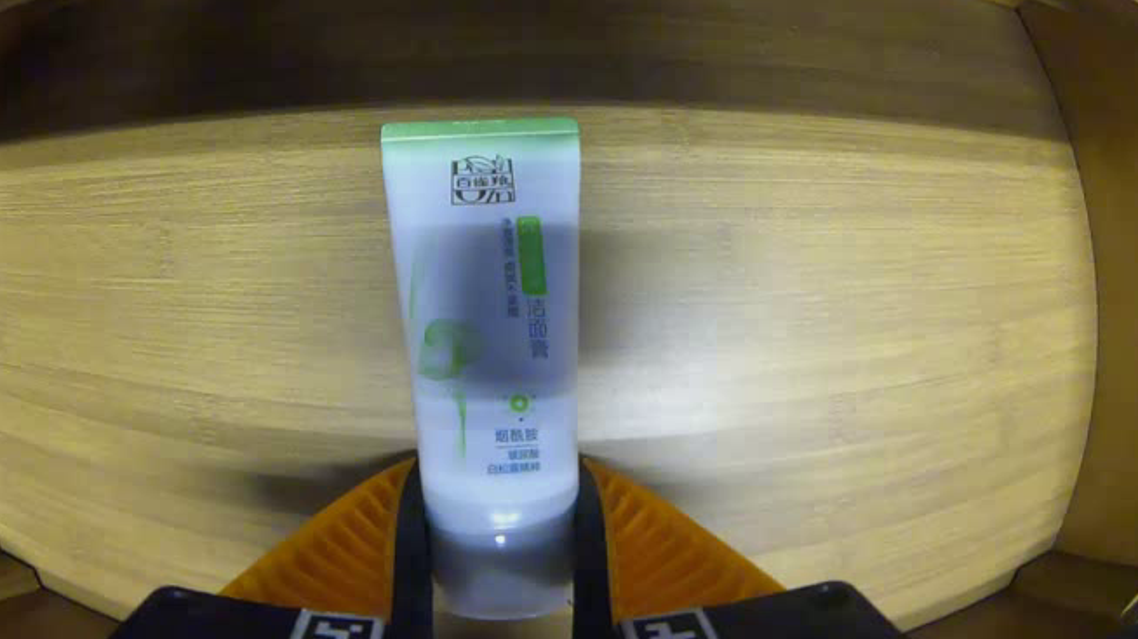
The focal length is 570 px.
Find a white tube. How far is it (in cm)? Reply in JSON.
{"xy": [482, 174], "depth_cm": 10.2}
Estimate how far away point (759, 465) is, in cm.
15.5
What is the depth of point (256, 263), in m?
0.16
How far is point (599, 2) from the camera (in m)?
0.17
